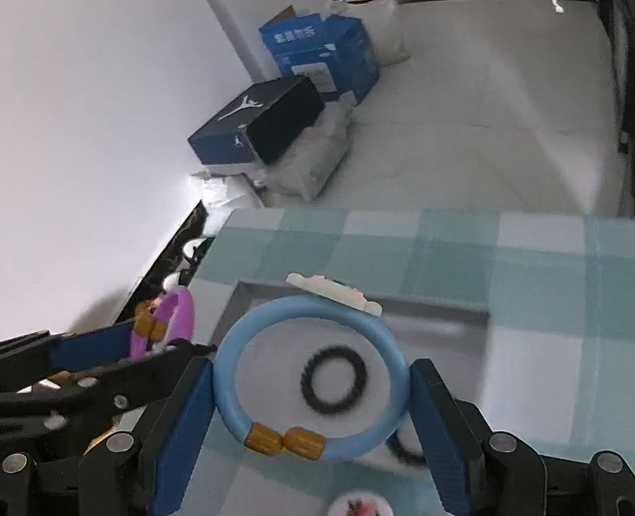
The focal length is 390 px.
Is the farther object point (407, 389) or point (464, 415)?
point (407, 389)

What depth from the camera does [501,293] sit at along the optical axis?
261 mm

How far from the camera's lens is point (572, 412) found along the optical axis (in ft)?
0.622

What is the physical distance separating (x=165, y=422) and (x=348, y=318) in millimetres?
58

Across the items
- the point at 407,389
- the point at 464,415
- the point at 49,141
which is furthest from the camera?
the point at 49,141

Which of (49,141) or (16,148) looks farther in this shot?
(49,141)

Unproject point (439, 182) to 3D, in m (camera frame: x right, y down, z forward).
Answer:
(0.314, -0.194, 0.951)

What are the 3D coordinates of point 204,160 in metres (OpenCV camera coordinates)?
(-0.341, -0.297, 1.112)

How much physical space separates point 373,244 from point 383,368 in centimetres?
11.5

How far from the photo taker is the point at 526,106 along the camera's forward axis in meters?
1.015

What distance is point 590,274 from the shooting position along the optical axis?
0.236m

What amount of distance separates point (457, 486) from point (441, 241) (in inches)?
10.28

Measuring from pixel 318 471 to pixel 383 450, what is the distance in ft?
0.158

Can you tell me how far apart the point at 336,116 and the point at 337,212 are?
83.9 centimetres

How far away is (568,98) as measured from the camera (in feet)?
3.188

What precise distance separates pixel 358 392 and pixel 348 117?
1.086 metres

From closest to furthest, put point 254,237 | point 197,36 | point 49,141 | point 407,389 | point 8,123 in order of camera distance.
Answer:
1. point 407,389
2. point 254,237
3. point 8,123
4. point 49,141
5. point 197,36

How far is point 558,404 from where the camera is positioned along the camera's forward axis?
0.198 meters

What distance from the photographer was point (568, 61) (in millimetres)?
1091

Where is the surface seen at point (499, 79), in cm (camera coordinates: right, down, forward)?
(64.0, -62.8, 115.0)

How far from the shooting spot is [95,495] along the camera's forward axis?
5.3cm

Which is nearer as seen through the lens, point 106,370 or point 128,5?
point 106,370

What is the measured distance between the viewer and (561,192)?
0.786m
